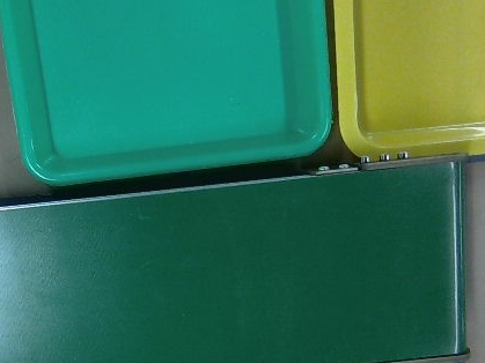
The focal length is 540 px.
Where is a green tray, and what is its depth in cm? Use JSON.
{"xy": [151, 68], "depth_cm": 44.8}
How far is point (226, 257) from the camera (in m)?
0.406
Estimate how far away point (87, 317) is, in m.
0.417
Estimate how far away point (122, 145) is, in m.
0.460
